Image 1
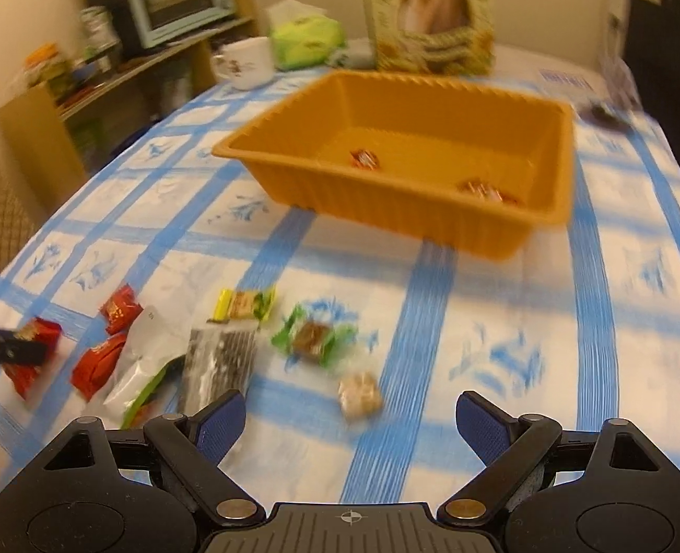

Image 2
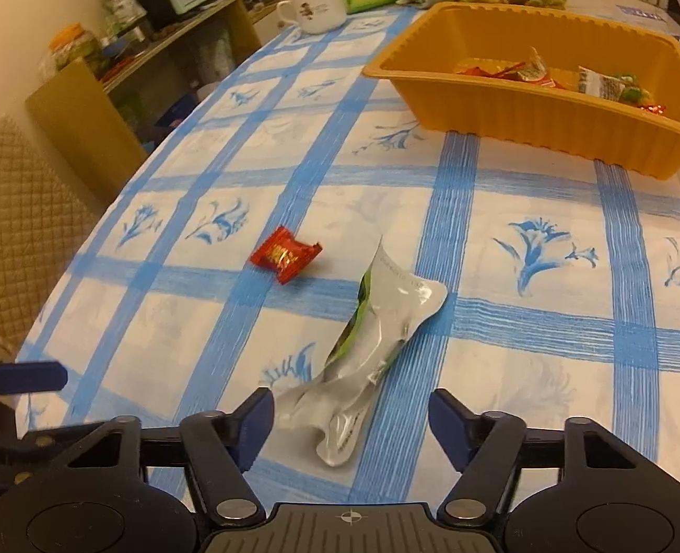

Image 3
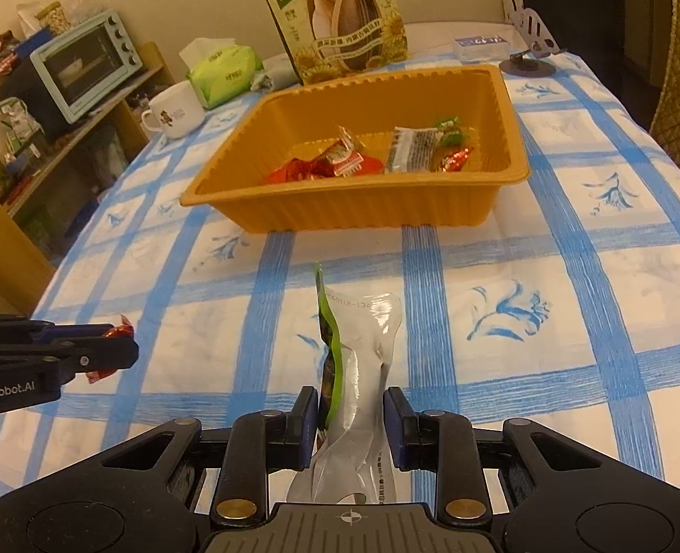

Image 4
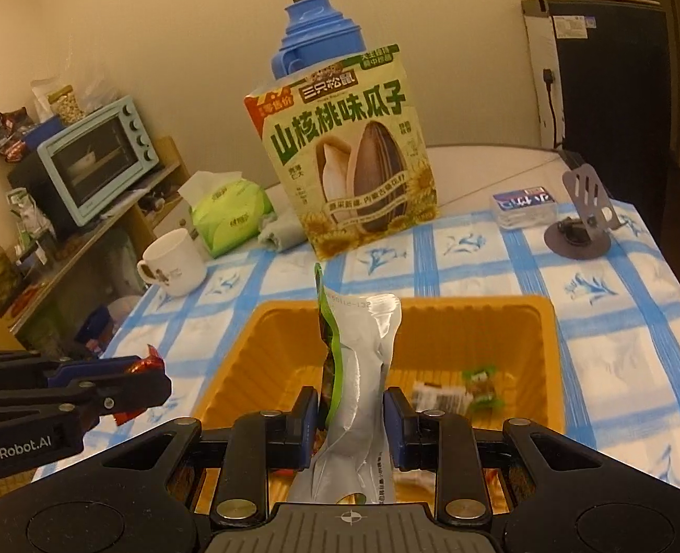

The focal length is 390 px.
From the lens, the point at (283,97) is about 16.1 in away.
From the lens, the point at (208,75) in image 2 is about 46.9 in away.
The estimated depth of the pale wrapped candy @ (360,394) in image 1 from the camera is 7.8 in.
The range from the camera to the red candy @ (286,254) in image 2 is 9.5 in.
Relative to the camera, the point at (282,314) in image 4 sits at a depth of 14.7 in.
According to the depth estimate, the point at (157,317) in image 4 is 22.3 in from the camera.
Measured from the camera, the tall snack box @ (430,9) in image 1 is 18.4 in away.
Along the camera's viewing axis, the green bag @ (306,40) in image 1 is 25.2 in out.
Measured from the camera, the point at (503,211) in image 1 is 8.2 in away.
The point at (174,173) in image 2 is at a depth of 15.6 in.
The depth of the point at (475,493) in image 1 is 2.3 in.
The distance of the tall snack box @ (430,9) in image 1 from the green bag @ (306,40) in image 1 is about 10.4 in.
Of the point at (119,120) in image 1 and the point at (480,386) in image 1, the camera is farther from the point at (119,120) in image 1.
